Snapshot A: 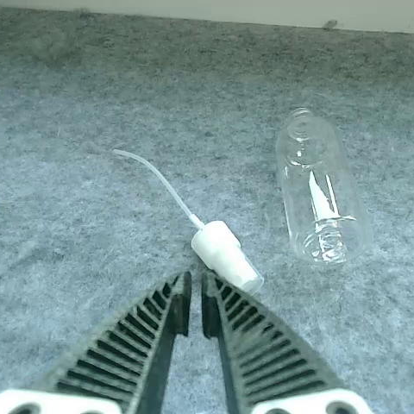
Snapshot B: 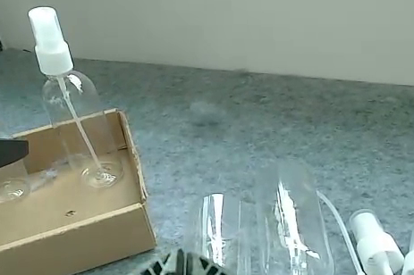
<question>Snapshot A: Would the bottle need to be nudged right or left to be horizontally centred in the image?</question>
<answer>left</answer>
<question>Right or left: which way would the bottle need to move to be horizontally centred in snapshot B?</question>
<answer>right</answer>
